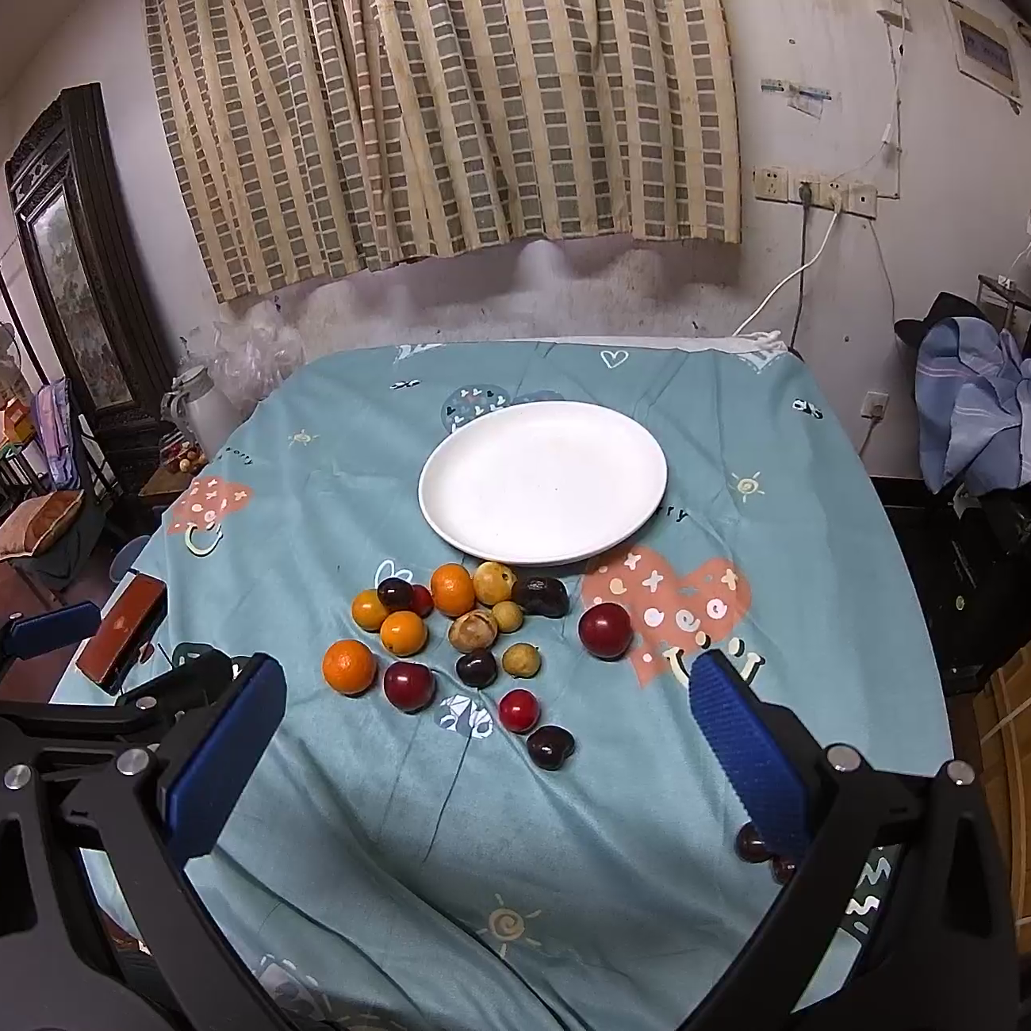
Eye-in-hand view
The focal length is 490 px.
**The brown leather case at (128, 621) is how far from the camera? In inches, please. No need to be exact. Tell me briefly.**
The brown leather case at (128, 621) sits about 18 inches away.

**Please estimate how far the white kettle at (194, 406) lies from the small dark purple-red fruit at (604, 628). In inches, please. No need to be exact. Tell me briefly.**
Somewhere around 45 inches.

